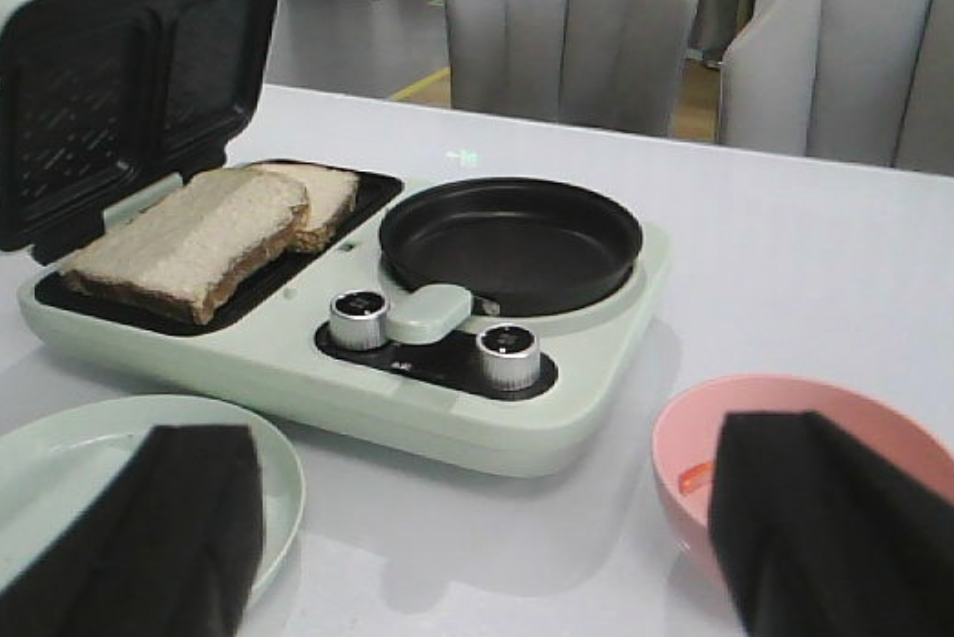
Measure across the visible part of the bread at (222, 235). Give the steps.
True size ≈ 13.3 cm
Opposite edges: (119, 300), (301, 186)
Size in the image = √((301 - 119)² + (300 - 186)²) = 215 px
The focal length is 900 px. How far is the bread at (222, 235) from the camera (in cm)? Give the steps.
Distance = focal length × true size / size in the image = 900 × 13.3 / 215 = 55.7 cm
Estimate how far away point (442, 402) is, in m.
0.431
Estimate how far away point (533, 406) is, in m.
0.428
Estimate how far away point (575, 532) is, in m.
0.435
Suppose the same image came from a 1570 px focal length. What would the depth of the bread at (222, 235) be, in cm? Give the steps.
Distance = focal length × true size / size in the image = 1570 × 13.3 / 215 = 97.1 cm
